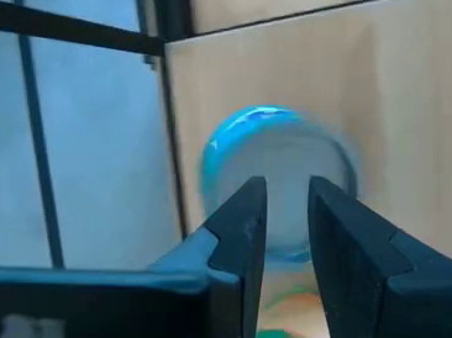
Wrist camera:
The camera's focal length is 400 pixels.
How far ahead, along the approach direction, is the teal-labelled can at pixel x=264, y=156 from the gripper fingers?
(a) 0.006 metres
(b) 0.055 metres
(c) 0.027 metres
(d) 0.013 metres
b
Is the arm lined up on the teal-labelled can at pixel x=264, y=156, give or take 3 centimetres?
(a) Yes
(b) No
a
